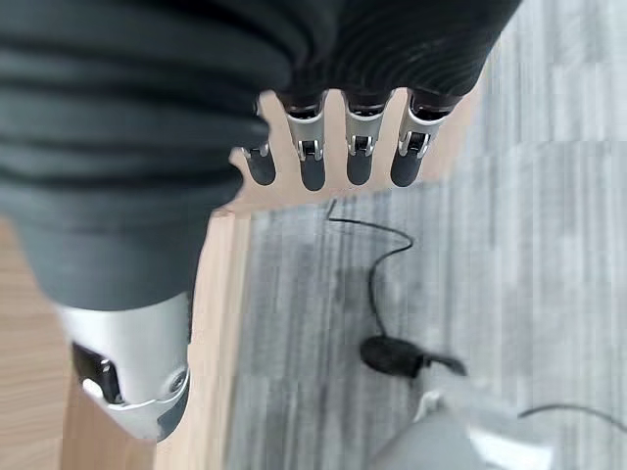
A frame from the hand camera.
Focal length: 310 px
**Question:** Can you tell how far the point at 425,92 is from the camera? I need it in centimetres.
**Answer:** about 10.0 centimetres

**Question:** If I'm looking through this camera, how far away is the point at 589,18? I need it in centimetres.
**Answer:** about 61.0 centimetres

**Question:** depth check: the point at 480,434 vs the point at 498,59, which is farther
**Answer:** the point at 498,59

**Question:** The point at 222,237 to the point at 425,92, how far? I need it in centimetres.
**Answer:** about 57.6 centimetres

